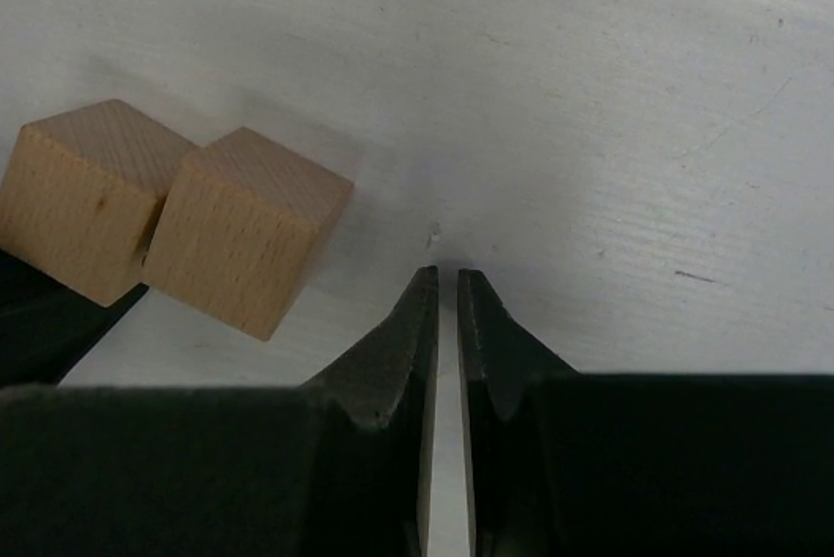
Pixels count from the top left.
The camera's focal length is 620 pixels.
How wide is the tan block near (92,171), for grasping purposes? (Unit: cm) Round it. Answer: About 3 cm
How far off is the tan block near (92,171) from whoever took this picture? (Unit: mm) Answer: About 120 mm
